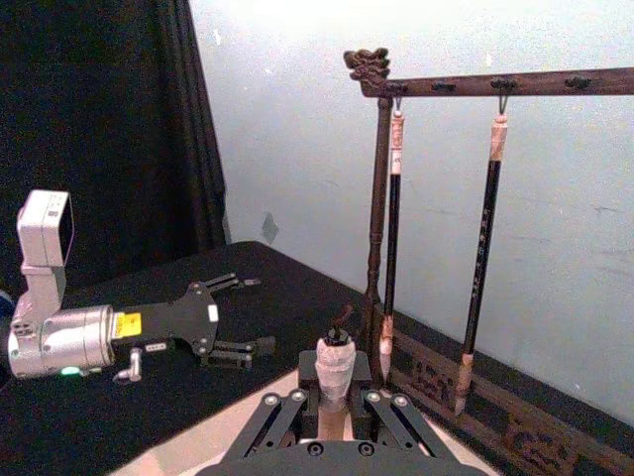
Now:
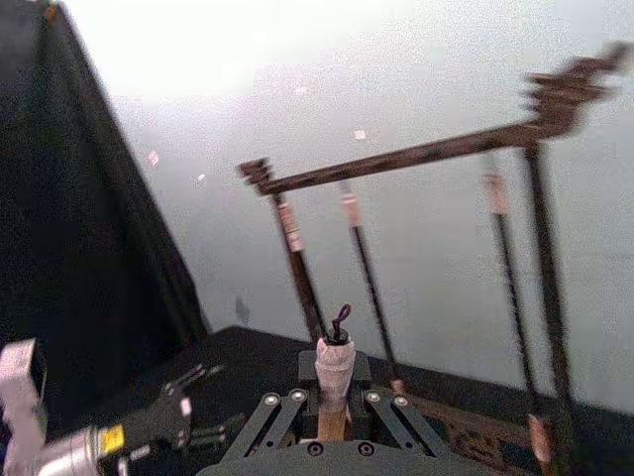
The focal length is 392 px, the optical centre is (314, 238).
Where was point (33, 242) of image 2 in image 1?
[70, 95]
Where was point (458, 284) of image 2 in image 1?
[541, 265]
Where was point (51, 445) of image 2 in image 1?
[65, 313]
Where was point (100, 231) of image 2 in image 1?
[142, 104]
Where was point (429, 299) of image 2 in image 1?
[497, 273]
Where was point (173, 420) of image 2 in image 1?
[197, 324]
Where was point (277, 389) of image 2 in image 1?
[296, 318]
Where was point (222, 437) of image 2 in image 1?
[248, 357]
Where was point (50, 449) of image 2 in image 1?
[63, 317]
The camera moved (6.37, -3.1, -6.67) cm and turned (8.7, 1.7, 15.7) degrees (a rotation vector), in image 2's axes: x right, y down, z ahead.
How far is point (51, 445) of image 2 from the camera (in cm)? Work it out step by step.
Same point in image 1: (65, 313)
Lens distortion: small
Corrected for the turn = (65, 313) rotated by (-8.7, -1.7, -15.7) degrees = (74, 451)
Parallax in x = 74 − 51 = 23 px
Pixels from centre = 74 − 314 = -240 px
Depth = (focal length × move right − pixels from centre × move ahead) / parallax = (392 × 6.37 − (-240) × (-6.67)) / 23 = (2497.04 − 1600.8) / 23 = 896.24 / 23 = 39.0 cm
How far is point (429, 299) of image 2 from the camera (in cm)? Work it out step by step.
Same point in image 1: (497, 273)
Lens distortion: small
Corrected for the turn = (497, 273) rotated by (-8.7, -1.7, -15.7) degrees = (497, 283)
Parallax in x = 497 − 429 = 68 px
Pixels from centre = 497 − 314 = 183 px
Depth = (focal length × move right − pixels from centre × move ahead) / parallax = (392 × 6.37 − 183 × (-6.67)) / 68 = (2497.04 − (-1220.61)) / 68 = 3717.65 / 68 = 54.7 cm
